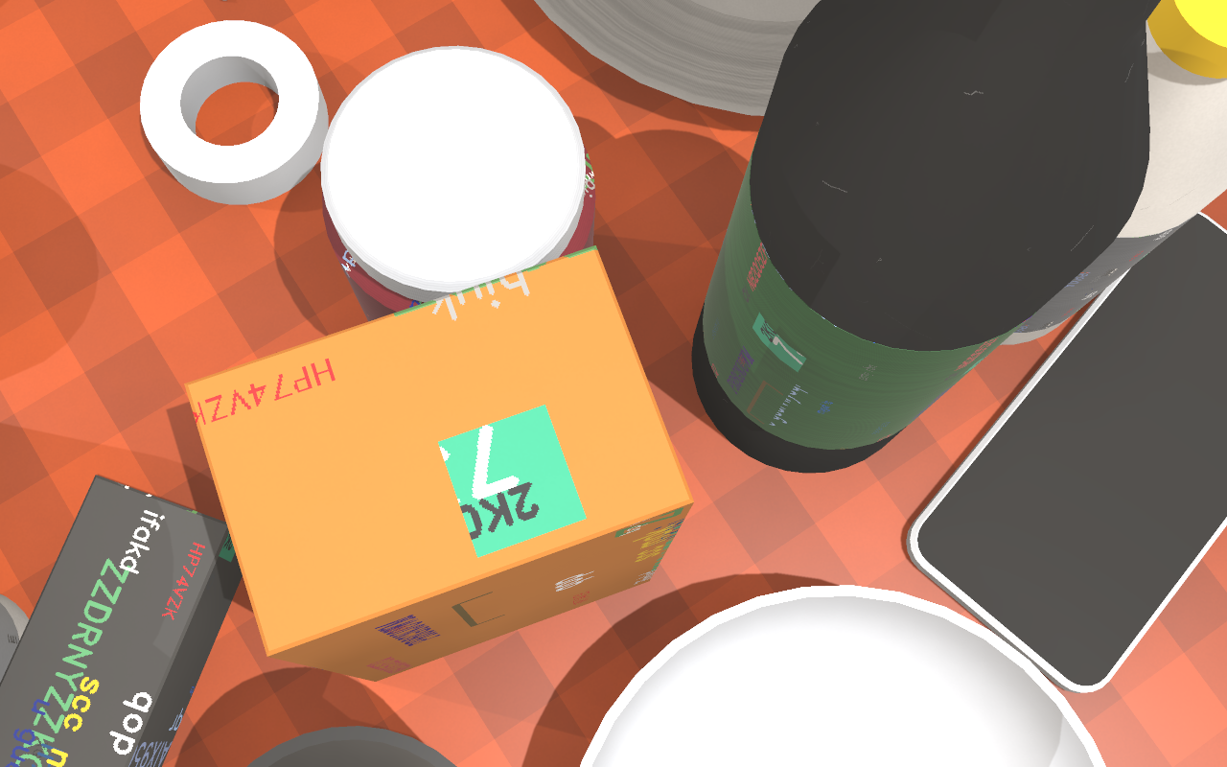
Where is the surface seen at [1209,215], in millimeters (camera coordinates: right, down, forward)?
(204, -58, 474)

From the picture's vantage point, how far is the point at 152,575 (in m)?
0.398

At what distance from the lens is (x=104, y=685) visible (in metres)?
0.390

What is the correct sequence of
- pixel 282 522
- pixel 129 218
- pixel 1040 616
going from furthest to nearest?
pixel 129 218
pixel 1040 616
pixel 282 522

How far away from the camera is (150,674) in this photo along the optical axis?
1.283ft

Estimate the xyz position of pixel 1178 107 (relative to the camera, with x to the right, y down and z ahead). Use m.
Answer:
(0.130, -0.064, 0.319)

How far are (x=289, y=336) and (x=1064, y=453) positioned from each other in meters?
0.254

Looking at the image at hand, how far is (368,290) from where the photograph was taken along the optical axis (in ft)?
1.120

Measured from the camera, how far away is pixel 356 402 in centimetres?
28.5

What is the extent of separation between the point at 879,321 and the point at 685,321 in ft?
0.568

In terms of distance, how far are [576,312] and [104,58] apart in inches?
10.49

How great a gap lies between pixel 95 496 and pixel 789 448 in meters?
0.205

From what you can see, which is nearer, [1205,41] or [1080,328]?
[1205,41]

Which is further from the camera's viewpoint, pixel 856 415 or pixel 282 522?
pixel 856 415

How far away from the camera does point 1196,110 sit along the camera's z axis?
1.047ft

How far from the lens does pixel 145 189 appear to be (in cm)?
46.4

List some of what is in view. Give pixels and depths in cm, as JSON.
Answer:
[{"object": "phone", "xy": [1098, 473], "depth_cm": 44.2}, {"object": "jar", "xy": [451, 177], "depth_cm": 32.9}]

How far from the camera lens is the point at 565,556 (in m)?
0.292
